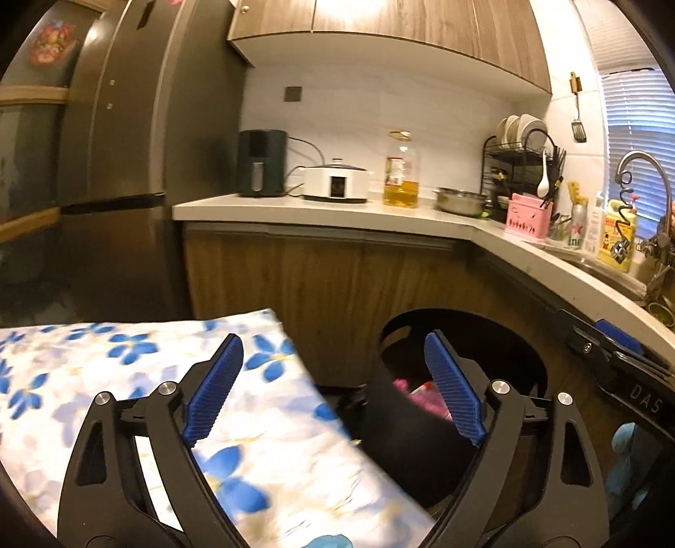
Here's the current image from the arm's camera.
What's the depth of the spot at pixel [423, 260] in this frame?
(A) 55.0 inches (B) 30.4 inches (C) 99.6 inches (D) 180.2 inches
Answer:
B
Give me the depth of the spot at pixel [175, 358].
(A) 7.0 inches (B) 11.9 inches (C) 4.1 inches (D) 2.5 inches
Answer:
B
Camera-to-spot at pixel [217, 443] range?
(A) 7.4 inches (B) 28.0 inches (C) 18.0 inches (D) 11.6 inches
Answer:
A
